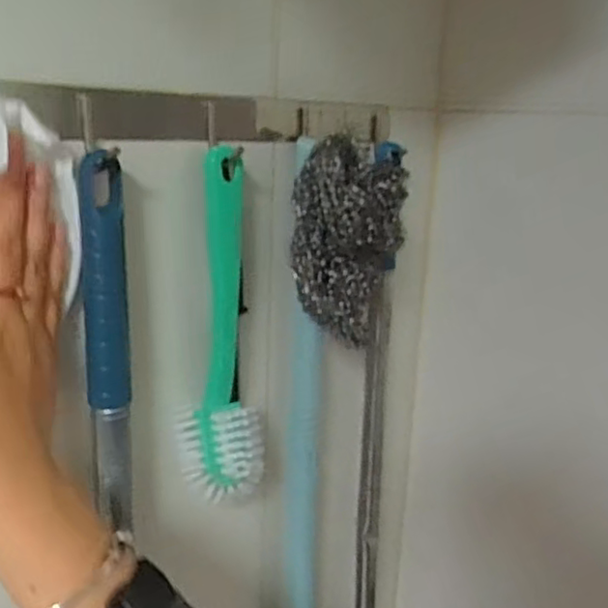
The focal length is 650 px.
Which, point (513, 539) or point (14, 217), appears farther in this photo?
point (513, 539)

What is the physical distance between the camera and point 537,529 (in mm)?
637

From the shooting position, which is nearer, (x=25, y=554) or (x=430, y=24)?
(x=25, y=554)

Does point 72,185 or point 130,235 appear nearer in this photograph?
point 72,185

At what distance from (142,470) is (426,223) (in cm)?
31.9

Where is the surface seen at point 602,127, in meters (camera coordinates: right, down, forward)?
(0.282, -0.167, 0.620)

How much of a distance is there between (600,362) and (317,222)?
1.061ft

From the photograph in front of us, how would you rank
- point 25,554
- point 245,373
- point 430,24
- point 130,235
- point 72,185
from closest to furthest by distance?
point 25,554 → point 72,185 → point 130,235 → point 245,373 → point 430,24

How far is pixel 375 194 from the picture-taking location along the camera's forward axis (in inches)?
15.57

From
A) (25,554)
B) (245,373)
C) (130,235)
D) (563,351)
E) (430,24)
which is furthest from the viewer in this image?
(563,351)

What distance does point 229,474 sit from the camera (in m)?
0.399

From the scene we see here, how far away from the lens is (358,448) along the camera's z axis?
1.806ft

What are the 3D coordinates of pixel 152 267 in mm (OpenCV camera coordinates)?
(-90, -22, 383)

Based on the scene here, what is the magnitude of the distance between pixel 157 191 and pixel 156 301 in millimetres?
65

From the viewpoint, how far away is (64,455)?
1.154 feet

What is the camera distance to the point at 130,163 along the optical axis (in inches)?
14.34

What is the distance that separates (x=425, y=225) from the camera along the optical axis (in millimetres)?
573

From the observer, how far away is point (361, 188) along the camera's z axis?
39.4 cm

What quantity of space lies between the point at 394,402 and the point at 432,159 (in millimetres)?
229

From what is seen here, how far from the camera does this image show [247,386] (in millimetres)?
470

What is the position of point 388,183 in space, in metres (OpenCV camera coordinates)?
(0.051, -0.073, 0.397)

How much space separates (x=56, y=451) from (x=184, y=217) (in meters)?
0.148

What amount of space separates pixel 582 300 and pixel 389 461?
24.0 cm
